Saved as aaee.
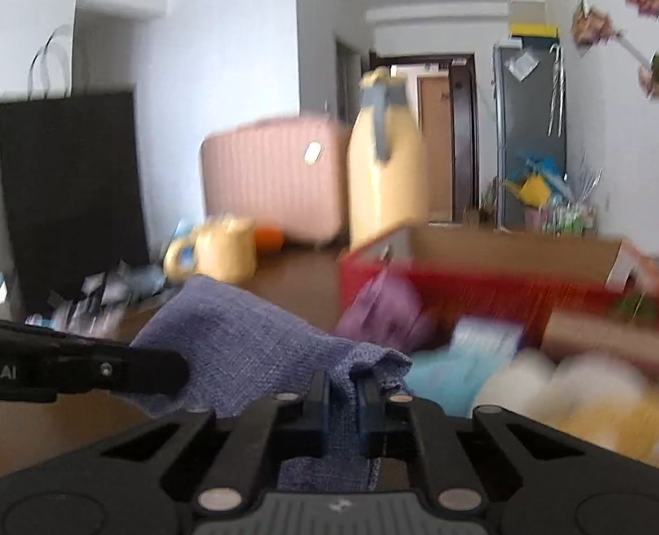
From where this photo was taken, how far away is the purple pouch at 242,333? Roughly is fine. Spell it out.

One hundred seventy-four millimetres.

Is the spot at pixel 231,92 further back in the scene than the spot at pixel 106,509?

Yes.

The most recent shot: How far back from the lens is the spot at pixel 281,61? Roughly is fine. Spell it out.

Two thousand eight hundred twenty-nine millimetres.

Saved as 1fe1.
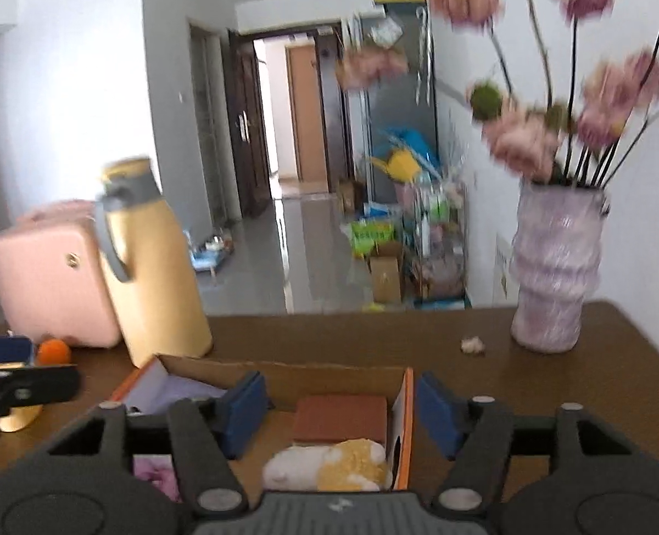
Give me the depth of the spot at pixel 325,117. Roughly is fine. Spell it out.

Four thousand five hundred thirty-four millimetres.

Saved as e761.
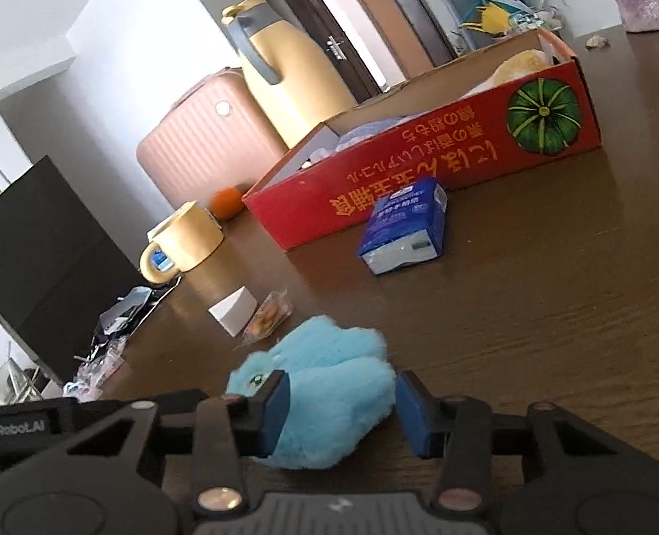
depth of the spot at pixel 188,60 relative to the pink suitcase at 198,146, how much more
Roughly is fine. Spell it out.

Two thousand five millimetres.

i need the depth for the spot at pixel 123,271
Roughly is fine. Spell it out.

Six hundred eighty-eight millimetres.

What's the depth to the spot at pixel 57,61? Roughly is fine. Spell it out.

Two thousand seven hundred eleven millimetres.

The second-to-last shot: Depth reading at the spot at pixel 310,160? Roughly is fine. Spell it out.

Four thousand nine hundred eighty-six millimetres.

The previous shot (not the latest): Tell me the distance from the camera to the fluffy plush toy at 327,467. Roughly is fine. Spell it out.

Three hundred twenty-five millimetres.

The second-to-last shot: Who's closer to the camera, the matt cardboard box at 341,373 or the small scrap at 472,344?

The matt cardboard box.

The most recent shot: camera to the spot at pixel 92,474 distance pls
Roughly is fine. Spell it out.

Fifty-nine millimetres.

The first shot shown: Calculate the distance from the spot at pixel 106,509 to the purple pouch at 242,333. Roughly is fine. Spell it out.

One hundred twenty-four millimetres.

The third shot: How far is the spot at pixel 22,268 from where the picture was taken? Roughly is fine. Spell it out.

Five hundred forty-one millimetres.

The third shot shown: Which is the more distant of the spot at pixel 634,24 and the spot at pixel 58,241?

The spot at pixel 58,241.

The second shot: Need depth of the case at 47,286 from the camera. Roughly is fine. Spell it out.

Five hundred ninety-two millimetres.

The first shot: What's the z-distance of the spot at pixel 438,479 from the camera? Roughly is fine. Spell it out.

Sixty-four millimetres.

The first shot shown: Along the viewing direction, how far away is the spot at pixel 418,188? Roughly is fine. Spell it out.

Six hundred sixty-one millimetres.

